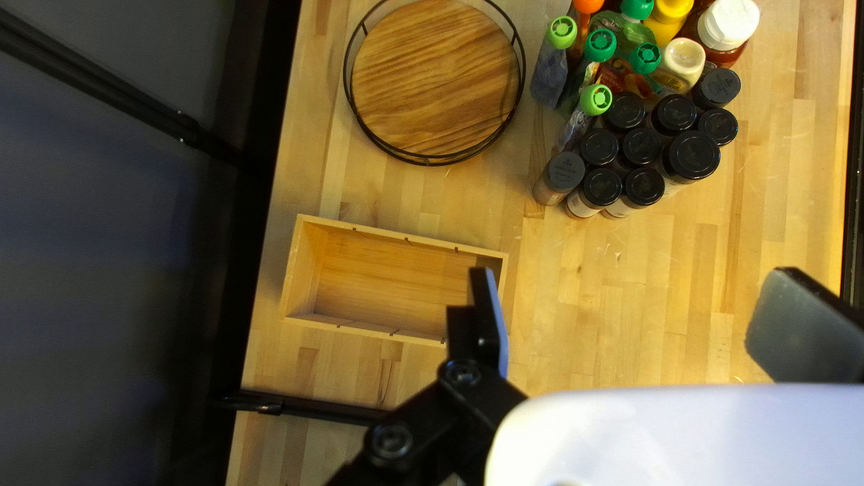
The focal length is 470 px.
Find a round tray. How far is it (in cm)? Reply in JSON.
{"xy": [433, 68], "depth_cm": 64.2}
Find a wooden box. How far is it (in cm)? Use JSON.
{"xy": [376, 279], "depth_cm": 63.9}
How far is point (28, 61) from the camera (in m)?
0.47
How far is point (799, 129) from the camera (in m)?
0.63
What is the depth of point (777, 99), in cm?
63.2
